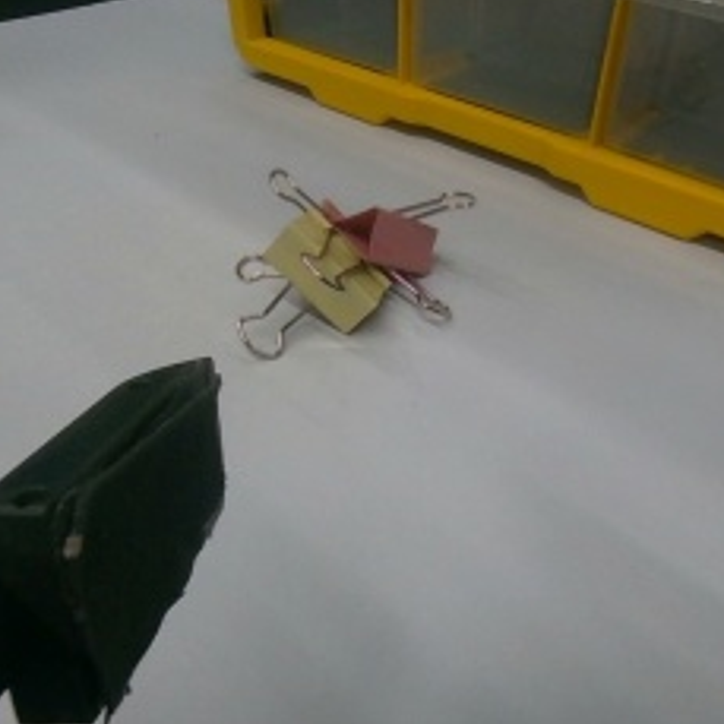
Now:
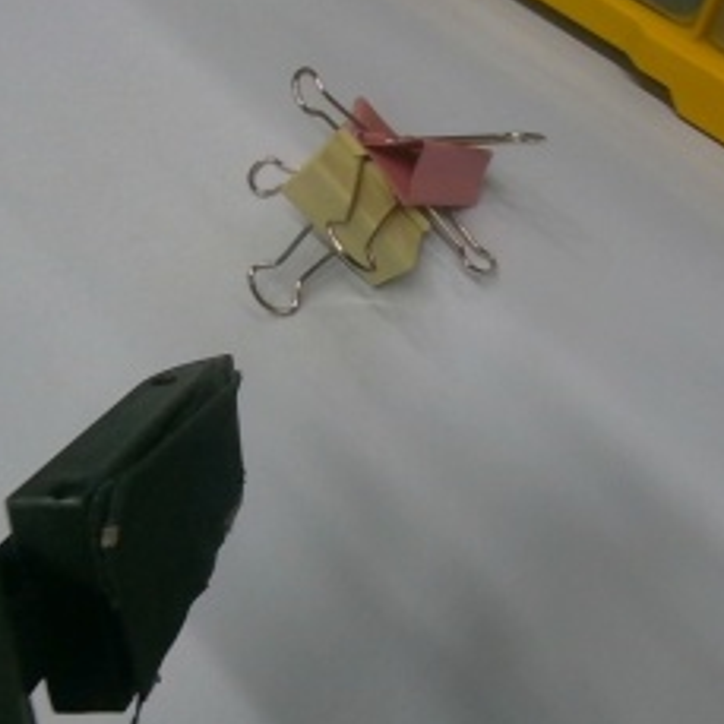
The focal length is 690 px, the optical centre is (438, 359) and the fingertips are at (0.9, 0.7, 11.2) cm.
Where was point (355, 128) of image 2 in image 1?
[322, 212]
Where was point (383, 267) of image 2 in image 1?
[353, 311]
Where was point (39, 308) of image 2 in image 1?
[52, 368]
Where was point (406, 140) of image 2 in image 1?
[363, 212]
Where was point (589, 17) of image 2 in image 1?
[507, 144]
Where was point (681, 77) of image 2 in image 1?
[588, 173]
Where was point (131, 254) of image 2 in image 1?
[135, 327]
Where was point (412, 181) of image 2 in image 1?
[371, 242]
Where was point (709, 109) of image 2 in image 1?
[616, 194]
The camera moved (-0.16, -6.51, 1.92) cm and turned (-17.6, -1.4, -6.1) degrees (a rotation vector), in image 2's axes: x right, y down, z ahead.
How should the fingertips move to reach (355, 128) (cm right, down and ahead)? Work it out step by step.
Match in image 1: (322, 212)
Lens distortion: small
Corrected for the turn = (322, 212) rotated by (17.6, 1.4, 6.1) degrees = (356, -45)
Shift in y = -45 − 128 = -173 px
Pixels from centre = -45 − 359 = -404 px
Depth = (focal length × move down − pixels from centre × move ahead) / shift = (690 × (-6.51) − (-404) × 1.92) / (-173) = (-4491.9 − (-775.68)) / (-173) = -3716.22 / (-173) = 21.5 cm
Right of the camera = (x − centre x) × depth / focal length = (355 − 438) × 21.5 / 690 = -2.6 cm
Down from the camera = (y − centre y) × depth / focal length = (128 − 359) × 21.5 / 690 = -7.2 cm
From the fingertips = (right, down, depth) − fingertips = (-2.6, -7.2, 21.5) − (0.9, 0.7, 11.2) = (-3.5, -7.9, 10.3) cm
Is that point where the fingertips would close? no
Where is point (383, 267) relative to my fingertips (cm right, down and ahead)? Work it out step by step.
Match in image 1: (353, 311)
Lens distortion: small
Corrected for the turn = (353, 311) rotated by (17.6, 1.4, 6.1) degrees = (382, 78)
Shift in y = 78 − 267 = -189 px
Pixels from centre = 78 − 359 = -281 px
Depth = (focal length × move down − pixels from centre × move ahead) / shift = (690 × (-6.51) − (-281) × 1.92) / (-189) = (-4491.9 − (-539.52)) / (-189) = -3952.38 / (-189) = 20.9 cm
Right of the camera = (x − centre x) × depth / focal length = (383 − 438) × 20.9 / 690 = -1.7 cm
Down from the camera = (y − centre y) × depth / focal length = (267 − 359) × 20.9 / 690 = -2.8 cm
From the fingertips = (right, down, depth) − fingertips = (-1.7, -2.8, 20.9) − (0.9, 0.7, 11.2) = (-2.6, -3.5, 9.7) cm
Is that point where the fingertips would close? no
